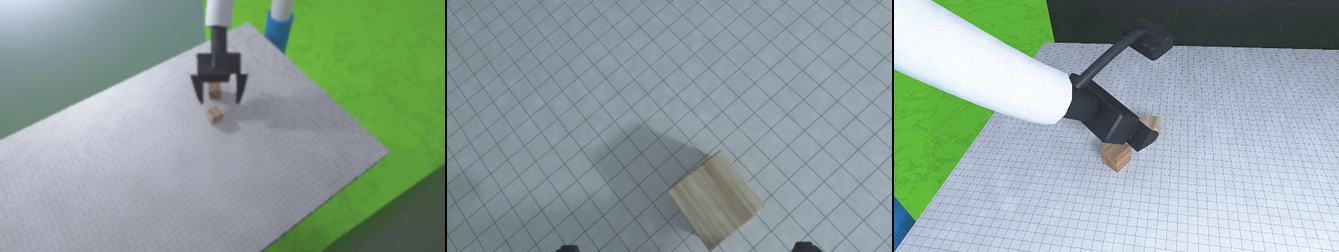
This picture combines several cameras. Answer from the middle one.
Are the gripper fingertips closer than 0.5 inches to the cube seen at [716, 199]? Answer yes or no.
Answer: no
